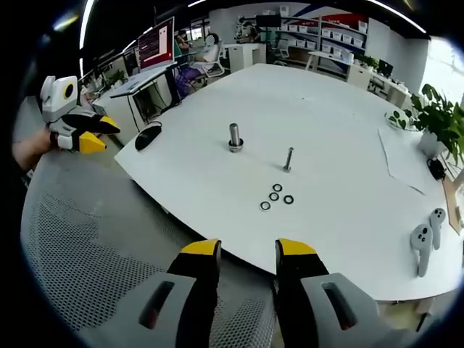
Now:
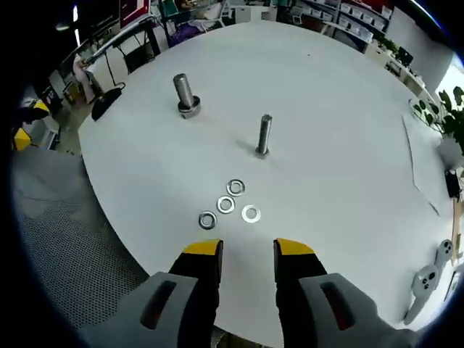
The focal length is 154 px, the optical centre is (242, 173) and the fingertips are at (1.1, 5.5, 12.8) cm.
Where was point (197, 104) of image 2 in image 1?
[242, 143]
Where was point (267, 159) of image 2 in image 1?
[290, 172]
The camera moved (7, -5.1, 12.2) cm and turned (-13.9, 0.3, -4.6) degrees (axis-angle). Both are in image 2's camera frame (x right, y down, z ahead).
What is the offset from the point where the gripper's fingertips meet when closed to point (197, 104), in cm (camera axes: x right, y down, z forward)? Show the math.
Match in image 1: (242, 143)
Lens distortion: too large to triangulate
Depth ~ 20.0 cm
Right of the camera ~ -6.5 cm
Down from the camera ~ -10.0 cm
Offset = (right, down, depth) - fingertips = (-6.5, -10.0, 20.0) - (1.1, 5.5, 12.8) = (-7.6, -15.5, 7.2) cm
Between the fingers? no
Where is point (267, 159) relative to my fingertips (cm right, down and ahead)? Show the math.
Match in image 1: (290, 172)
Lens distortion: small
With the camera's turn undone = (290, 172) rotated by (13.9, -0.3, 4.6) degrees = (292, 138)
Parallax in x = 292 - 267 = 25 px
Pixels from centre = 292 - 242 = 50 px
Depth = (focal length * move right - pixels from centre * move ahead) / parallax = (154 * 7 - 50 * 12.2) / 25 = (1078 - 610) / 25 = 468 / 25 = 18.7 cm
Right of the camera = (x - centre x) * depth / focal length = (267 - 242) * 18.7 / 154 = 3.0 cm
Down from the camera = (y - centre y) * depth / focal length = (159 - 173) * 18.7 / 154 = -1.7 cm
Offset = (right, down, depth) - fingertips = (3.0, -1.7, 18.7) - (1.1, 5.5, 12.8) = (1.9, -7.2, 5.9) cm
Between the fingers? no
